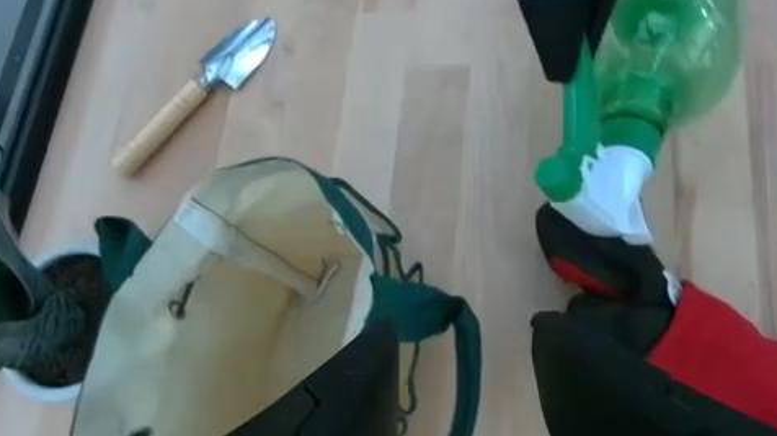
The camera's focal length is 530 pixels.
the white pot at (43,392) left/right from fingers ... left by 21.8 cm
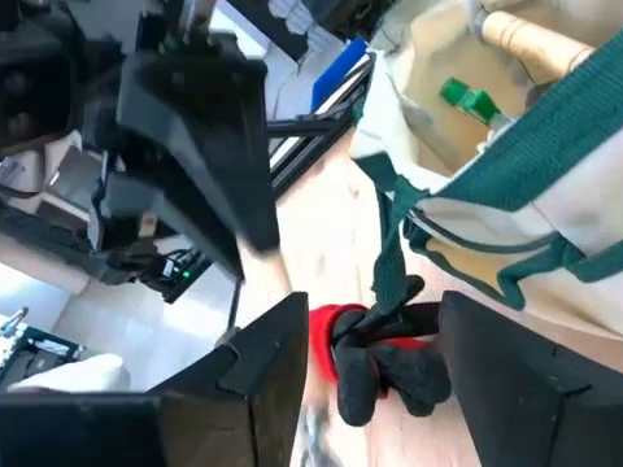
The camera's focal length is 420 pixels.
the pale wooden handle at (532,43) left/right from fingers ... right by 8.8 cm
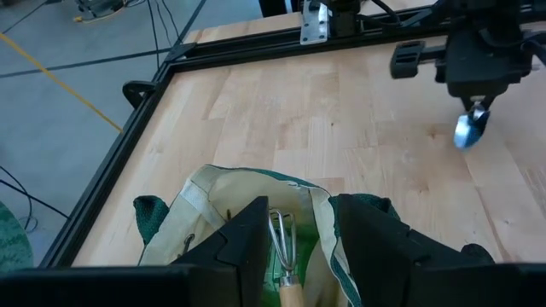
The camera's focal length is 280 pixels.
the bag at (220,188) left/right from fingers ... left by 5.5 cm
